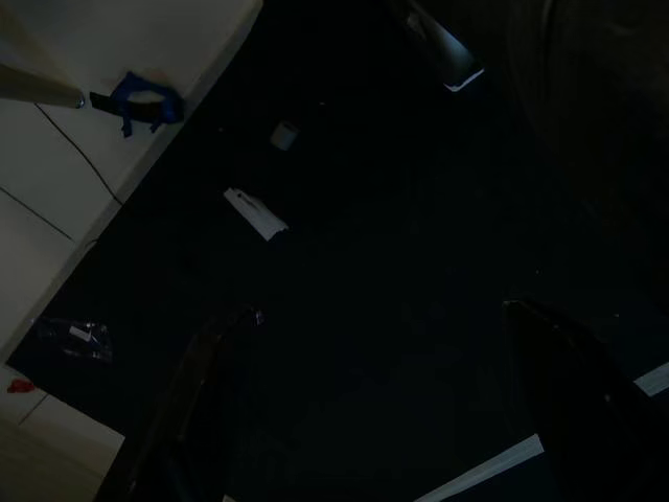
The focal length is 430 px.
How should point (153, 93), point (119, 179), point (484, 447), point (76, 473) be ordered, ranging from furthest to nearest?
point (76, 473) > point (484, 447) > point (119, 179) > point (153, 93)

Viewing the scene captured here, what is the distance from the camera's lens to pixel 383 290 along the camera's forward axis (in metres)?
0.533

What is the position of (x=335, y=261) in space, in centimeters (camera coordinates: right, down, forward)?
(-0.6, 1.5, 52.0)

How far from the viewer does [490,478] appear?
0.688 meters

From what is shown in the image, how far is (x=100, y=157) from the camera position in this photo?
1.604 ft

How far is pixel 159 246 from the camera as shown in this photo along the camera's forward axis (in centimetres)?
53.2

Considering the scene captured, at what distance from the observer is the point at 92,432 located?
0.706 meters

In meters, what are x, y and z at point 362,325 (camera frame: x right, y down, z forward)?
(0.029, 0.099, 0.559)

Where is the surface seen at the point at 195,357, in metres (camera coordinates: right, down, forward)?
(-0.027, 0.020, 0.079)

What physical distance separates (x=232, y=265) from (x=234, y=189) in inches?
3.90

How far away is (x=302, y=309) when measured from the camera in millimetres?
554

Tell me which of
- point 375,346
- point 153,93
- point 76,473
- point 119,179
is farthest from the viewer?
point 76,473

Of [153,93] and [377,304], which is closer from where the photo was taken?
[153,93]

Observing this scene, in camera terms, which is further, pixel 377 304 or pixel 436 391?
pixel 436 391

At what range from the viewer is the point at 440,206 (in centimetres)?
48.1

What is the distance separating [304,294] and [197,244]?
147 millimetres

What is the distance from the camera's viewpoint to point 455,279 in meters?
0.520

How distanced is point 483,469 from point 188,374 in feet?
2.389

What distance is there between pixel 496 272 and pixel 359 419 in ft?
1.002

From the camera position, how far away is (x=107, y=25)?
42.5cm

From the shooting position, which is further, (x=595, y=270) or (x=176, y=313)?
(x=176, y=313)

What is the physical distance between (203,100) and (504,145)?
1.053ft

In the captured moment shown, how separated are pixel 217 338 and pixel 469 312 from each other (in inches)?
19.57
